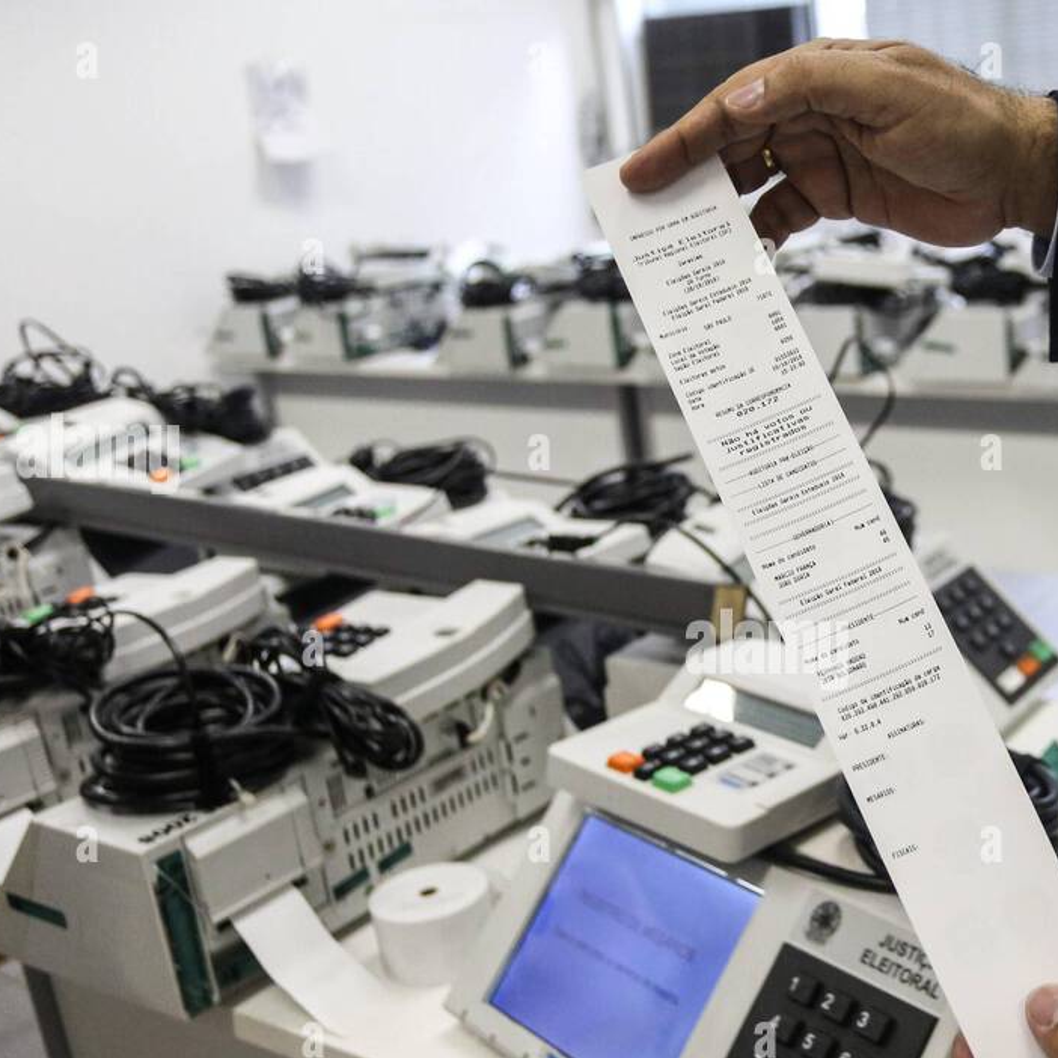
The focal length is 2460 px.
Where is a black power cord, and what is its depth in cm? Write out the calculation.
Pixel: (235, 730)
Edges: (98, 749), (403, 710)
Apparent size = √((403 - 98)² + (749 - 710)²) = 307 px
Real size ≈ 22.0 cm
Depth = focal length × real size / apparent size = 2460 × 22.0 / 307 = 176.3 cm
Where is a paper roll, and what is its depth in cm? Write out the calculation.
Pixel: (428, 921)
Edges: (394, 977), (466, 865)
Apparent size = √((466 - 394)² + (977 - 865)²) = 133 px
Real size ≈ 9.4 cm
Depth = focal length × real size / apparent size = 2460 × 9.4 / 133 = 173.9 cm
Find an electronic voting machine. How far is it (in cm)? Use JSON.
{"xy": [736, 971], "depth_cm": 148.7}
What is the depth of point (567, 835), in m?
1.609
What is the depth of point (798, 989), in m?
1.453
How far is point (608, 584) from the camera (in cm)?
200.8
